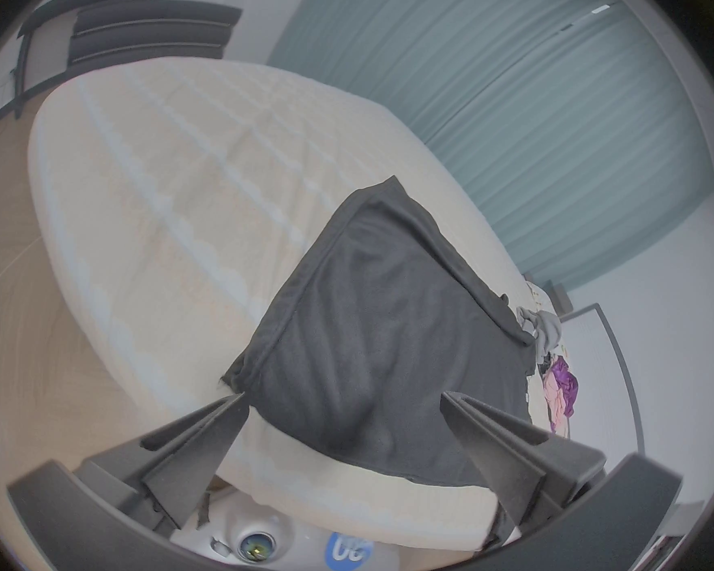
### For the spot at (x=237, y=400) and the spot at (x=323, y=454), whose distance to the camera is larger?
The spot at (x=323, y=454) lies farther out.

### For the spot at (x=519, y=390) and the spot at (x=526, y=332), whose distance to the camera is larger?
The spot at (x=526, y=332) lies farther out.

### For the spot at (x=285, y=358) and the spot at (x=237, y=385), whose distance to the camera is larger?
The spot at (x=285, y=358) lies farther out.

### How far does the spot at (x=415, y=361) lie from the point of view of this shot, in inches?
7.7 in, roughly.

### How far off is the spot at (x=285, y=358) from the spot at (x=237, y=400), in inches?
1.8 in or so.

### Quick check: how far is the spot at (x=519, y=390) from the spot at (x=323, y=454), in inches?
Roughly 19.1 in in a straight line.

